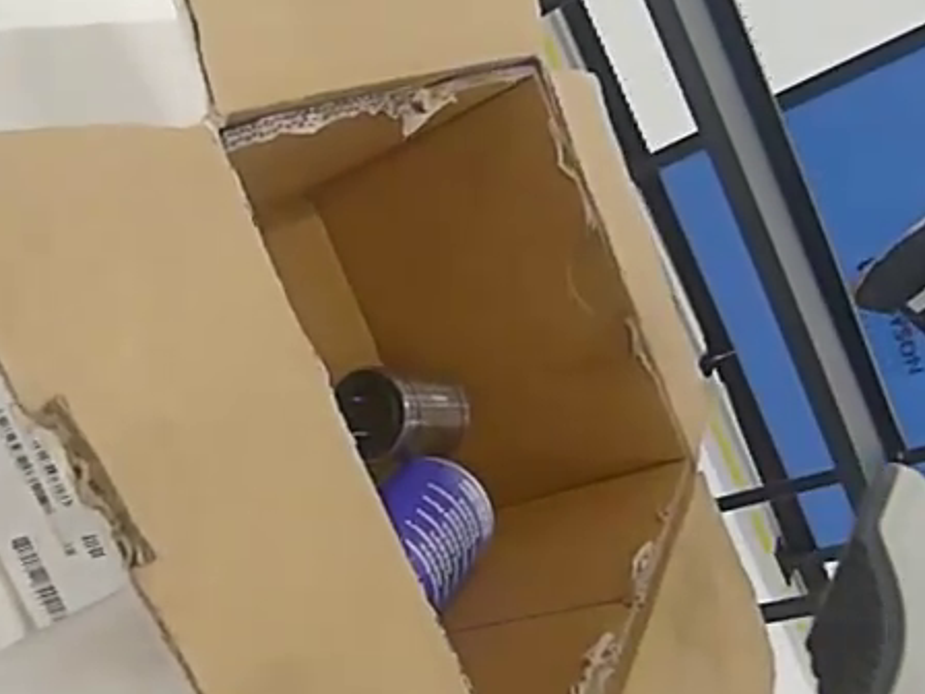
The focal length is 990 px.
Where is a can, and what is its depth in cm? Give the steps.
Position in the image: (436, 509)
Endpoints: (415, 460), (470, 575)
Span in pixels = sqrt((470 - 415)**2 + (575 - 460)**2) = 127 px
Physical span ~ 6.4 cm
Depth = focal length * physical span / span in pixels = 990 * 6.4 / 127 = 49.9 cm
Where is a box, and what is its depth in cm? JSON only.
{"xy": [399, 191], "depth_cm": 55.0}
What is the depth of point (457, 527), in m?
0.477
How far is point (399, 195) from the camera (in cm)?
55.1
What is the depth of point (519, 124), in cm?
51.1
